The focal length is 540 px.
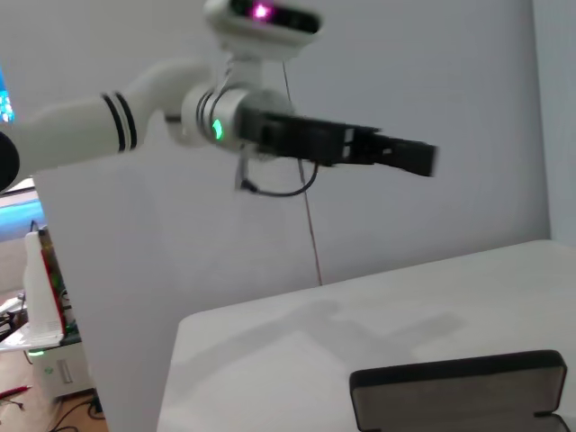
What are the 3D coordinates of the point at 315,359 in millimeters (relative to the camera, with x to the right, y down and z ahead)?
(23, 155, 596)

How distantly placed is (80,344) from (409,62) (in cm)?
168.0

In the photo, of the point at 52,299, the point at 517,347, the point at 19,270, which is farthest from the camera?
the point at 19,270

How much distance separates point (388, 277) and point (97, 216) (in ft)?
1.394

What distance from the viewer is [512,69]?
757 mm

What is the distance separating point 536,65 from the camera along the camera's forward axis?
756 mm

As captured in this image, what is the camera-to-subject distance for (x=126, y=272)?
2.633ft

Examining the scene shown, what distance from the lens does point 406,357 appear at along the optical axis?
0.571 m

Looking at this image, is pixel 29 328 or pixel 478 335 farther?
pixel 29 328

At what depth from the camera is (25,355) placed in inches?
93.31

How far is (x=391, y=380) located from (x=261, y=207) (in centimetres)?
41.9

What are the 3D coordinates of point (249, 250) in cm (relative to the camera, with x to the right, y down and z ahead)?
(-6.6, 4.9, 80.4)

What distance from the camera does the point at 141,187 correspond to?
2.518 feet

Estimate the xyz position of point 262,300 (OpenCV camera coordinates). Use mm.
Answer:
(-46, 120, 790)

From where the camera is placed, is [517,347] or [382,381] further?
[517,347]

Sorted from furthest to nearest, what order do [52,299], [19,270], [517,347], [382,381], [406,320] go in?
[19,270], [52,299], [406,320], [517,347], [382,381]

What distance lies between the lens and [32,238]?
1977mm

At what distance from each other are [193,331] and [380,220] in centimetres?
31.0

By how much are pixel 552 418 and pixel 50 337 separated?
1.943 meters

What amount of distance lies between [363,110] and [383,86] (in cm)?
4.2

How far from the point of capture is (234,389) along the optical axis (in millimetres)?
564

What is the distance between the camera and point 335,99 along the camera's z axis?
75.0 centimetres

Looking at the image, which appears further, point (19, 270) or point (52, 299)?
point (19, 270)
